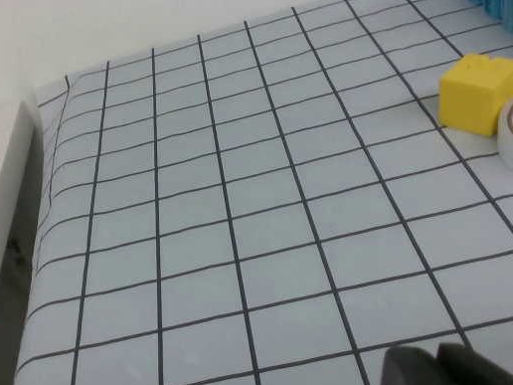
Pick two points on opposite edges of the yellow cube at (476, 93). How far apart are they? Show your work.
Physical span ≈ 4.9 cm
Edges: (476, 54), (476, 133)
Span in pixels = 133 - 54 = 79 px
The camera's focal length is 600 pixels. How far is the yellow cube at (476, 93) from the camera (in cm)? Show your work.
Depth = focal length · physical span / span in pixels = 600 · 4.9 / 79 = 37.2 cm
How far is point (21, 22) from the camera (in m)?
0.59
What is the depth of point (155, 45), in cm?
61.2
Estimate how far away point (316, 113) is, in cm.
44.5
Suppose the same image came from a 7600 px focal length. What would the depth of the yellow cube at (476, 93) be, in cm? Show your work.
Depth = focal length · physical span / span in pixels = 7600 · 4.9 / 79 = 471.4 cm
